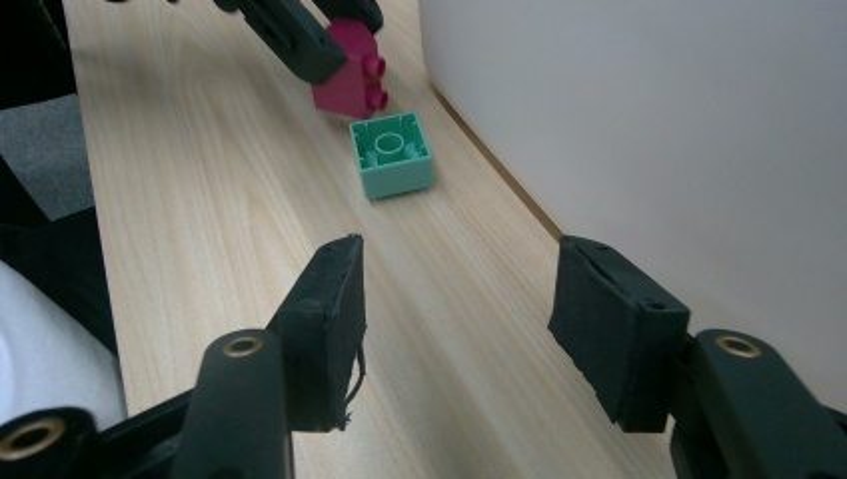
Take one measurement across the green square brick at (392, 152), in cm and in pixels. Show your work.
Real size ≈ 3.8 cm
Endpoints: (385, 115), (401, 193)
Apparent size = √((401 − 385)² + (193 − 115)²) = 80 px
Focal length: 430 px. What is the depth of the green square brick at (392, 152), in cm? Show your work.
Depth = focal length × real size ÷ apparent size = 430 × 3.8 ÷ 80 = 20.4 cm
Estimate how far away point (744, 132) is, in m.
0.089
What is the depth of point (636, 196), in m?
0.128
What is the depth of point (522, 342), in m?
0.162
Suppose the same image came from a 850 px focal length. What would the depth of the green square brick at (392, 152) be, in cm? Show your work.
Depth = focal length × real size ÷ apparent size = 850 × 3.8 ÷ 80 = 40.4 cm
